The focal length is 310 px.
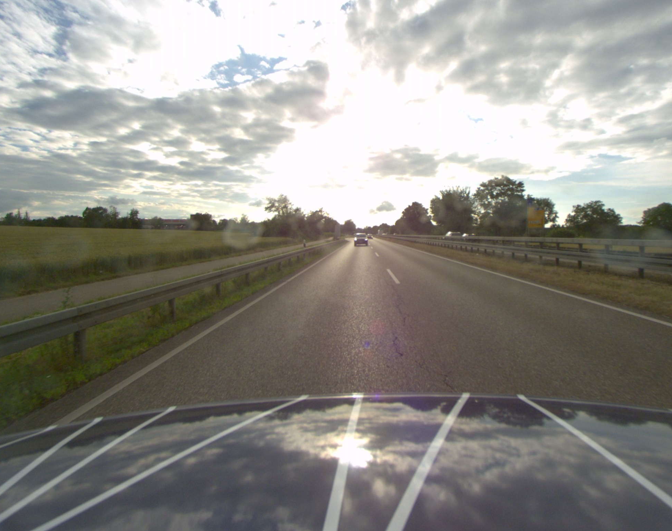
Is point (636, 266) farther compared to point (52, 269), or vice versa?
point (52, 269)

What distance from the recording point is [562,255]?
11.7m

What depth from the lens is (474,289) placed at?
8.50 metres

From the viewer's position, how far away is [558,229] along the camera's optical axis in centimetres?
7435

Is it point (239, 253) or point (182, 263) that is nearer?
point (182, 263)

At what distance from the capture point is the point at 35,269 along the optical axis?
1326 cm

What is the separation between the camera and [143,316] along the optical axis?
18.0ft

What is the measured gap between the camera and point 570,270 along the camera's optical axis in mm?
11984

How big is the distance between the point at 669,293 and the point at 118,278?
2003 cm

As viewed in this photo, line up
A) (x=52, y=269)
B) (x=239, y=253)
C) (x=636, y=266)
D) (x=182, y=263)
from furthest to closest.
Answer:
(x=239, y=253)
(x=182, y=263)
(x=52, y=269)
(x=636, y=266)

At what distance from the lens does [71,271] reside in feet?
48.5

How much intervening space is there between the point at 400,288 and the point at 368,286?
1.08m

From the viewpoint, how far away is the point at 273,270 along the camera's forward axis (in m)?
13.9

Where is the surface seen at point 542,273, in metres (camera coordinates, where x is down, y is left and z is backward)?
(0.29, -7.29, -10.50)

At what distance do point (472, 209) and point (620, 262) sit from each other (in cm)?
5668

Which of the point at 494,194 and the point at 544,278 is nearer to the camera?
the point at 544,278

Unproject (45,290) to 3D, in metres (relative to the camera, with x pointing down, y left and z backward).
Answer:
(0.86, 10.52, -12.52)

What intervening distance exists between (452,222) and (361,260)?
50.0 m

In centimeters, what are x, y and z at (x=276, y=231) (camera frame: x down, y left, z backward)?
(-675, 1132, -6245)

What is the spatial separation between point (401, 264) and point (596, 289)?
9141 mm

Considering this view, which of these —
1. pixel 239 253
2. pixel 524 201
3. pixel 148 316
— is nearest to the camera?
pixel 148 316

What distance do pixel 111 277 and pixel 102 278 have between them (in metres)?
0.35

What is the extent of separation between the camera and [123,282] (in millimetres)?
15164
